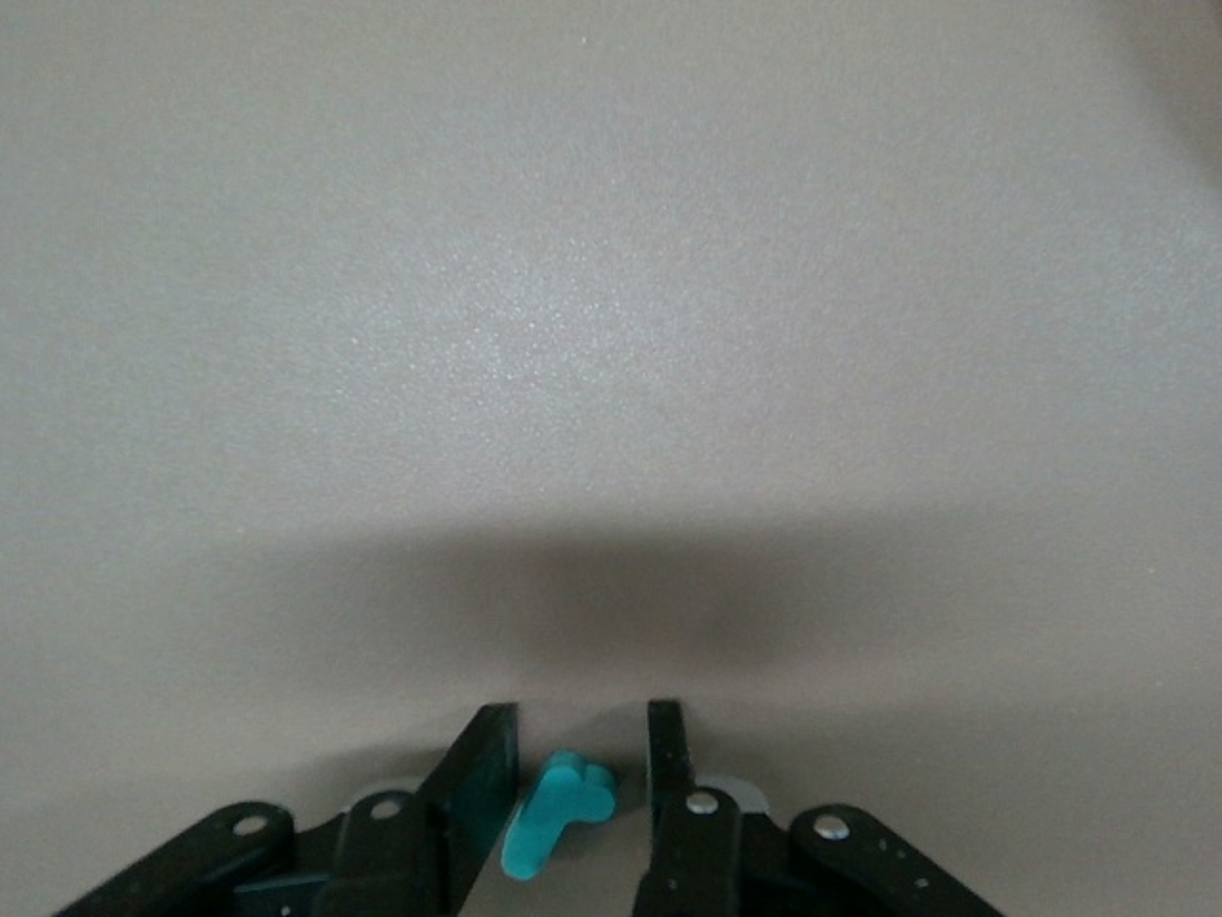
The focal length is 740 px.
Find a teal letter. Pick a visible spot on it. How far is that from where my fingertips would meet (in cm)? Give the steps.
Where the fingertips would meet: at (570, 746), depth ≈ 16.4 cm
Teal letter: at (554, 810), depth ≈ 14.8 cm
Forward = object depth - fingertip depth = 14.8 - 16.4 = -1.6 cm
Right of the fingertips ≈ -0.2 cm
Down from the fingertips ≈ 0.7 cm
Total distance = sqrt(forward^2 + right^2 + down^2) = sqrt((-1.6)^2 + (-0.2)^2 + 0.7^2) = 1.8 cm
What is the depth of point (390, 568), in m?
0.15
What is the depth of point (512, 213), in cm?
15.5
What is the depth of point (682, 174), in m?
0.16
